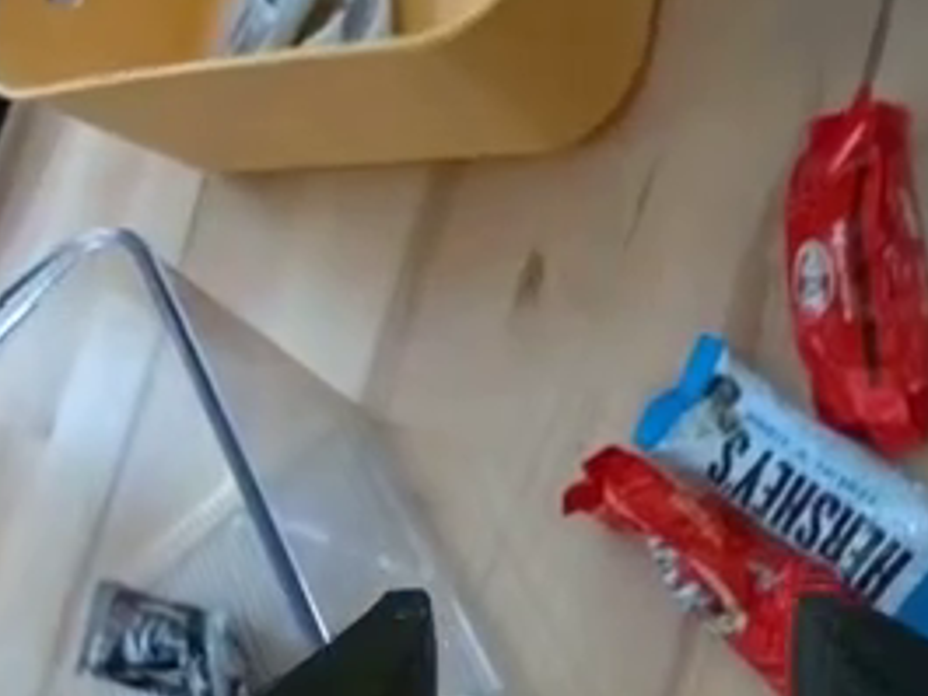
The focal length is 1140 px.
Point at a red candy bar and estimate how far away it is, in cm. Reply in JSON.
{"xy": [866, 302], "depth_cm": 25.9}
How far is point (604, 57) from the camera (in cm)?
30.0
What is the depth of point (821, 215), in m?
0.272
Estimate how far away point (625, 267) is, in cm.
31.0
